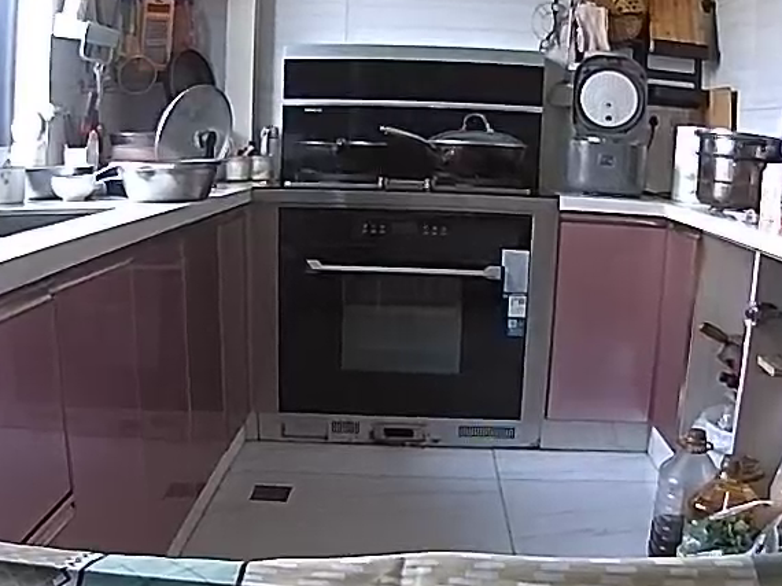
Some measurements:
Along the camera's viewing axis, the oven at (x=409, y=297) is 253 cm out.
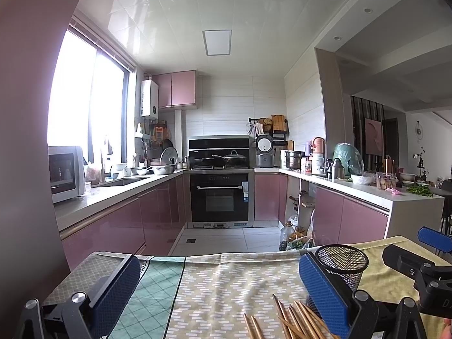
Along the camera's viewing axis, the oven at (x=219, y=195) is 257 cm out.
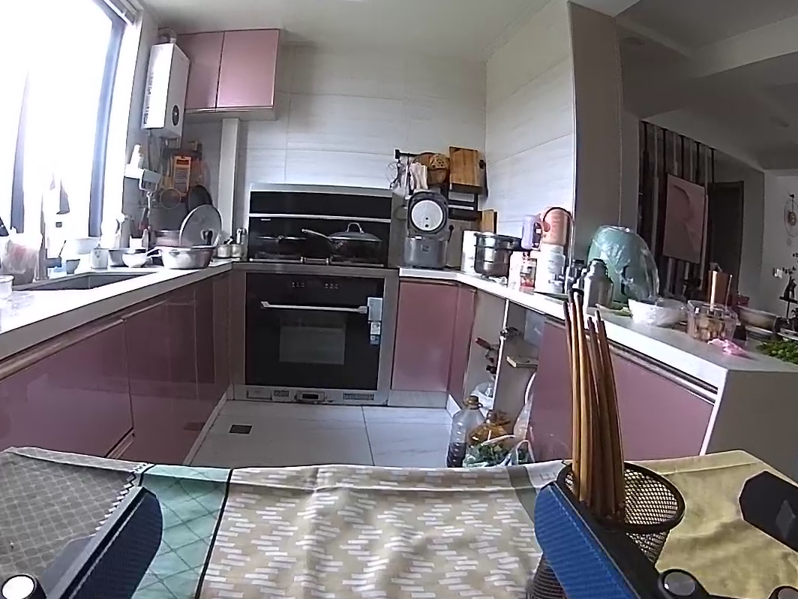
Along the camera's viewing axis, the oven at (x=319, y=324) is 254 cm out.
